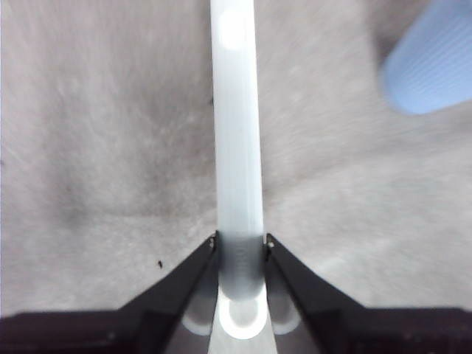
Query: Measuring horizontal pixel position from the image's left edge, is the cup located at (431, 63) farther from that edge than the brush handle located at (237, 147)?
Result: yes
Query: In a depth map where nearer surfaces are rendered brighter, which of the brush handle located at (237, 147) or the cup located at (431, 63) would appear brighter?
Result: the brush handle
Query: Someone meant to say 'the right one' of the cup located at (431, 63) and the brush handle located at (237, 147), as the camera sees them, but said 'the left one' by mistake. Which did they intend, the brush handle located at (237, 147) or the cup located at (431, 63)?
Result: the cup
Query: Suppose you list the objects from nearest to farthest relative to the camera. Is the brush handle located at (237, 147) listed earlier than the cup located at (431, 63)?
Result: yes
